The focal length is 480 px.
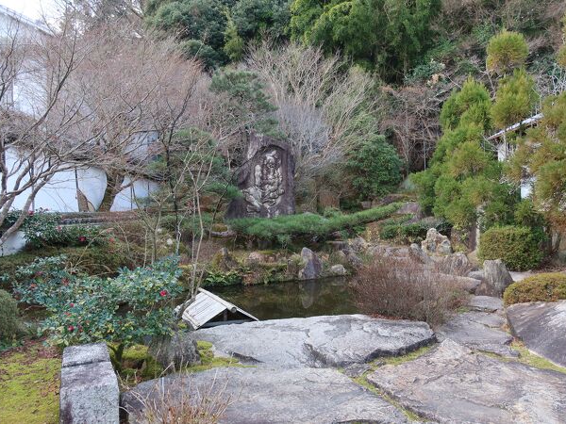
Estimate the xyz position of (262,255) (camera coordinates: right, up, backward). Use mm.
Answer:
(-507, -1102, -12130)

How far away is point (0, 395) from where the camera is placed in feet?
11.9

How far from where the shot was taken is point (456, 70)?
18.7m

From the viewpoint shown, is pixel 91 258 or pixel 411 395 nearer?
pixel 411 395

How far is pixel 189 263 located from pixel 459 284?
6.47 m

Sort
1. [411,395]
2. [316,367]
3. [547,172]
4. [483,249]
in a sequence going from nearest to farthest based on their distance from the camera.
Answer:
[411,395] < [316,367] < [547,172] < [483,249]

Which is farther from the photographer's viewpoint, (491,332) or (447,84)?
(447,84)

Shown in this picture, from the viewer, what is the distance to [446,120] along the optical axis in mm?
13179

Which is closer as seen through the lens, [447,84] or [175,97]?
[175,97]

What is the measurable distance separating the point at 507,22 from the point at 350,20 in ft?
19.5

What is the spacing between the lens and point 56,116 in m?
9.84

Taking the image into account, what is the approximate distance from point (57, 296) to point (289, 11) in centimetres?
1961

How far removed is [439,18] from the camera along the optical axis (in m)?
20.1

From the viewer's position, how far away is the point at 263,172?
44.6ft

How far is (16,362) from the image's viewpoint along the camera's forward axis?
452 cm

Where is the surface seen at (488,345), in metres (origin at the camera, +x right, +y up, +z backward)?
(1.95, -1.27, -4.56)

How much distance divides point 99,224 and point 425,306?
820 centimetres

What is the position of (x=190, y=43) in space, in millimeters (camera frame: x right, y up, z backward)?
(-3299, 5985, -17209)

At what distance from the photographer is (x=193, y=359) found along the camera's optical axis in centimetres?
398

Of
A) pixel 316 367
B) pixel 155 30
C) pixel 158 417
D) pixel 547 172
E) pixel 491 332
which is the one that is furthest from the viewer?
pixel 155 30

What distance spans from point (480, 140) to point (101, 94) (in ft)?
26.3

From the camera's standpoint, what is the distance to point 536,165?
7671 mm

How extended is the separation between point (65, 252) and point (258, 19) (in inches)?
596
